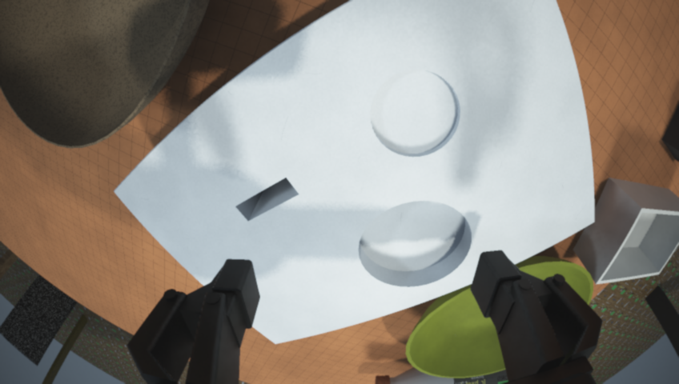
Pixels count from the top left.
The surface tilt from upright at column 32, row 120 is 4°.
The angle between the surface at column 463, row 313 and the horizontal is 0°.
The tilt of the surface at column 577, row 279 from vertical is 34°.
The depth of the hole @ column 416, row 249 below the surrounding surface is 1cm.
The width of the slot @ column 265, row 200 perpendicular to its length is 1cm.
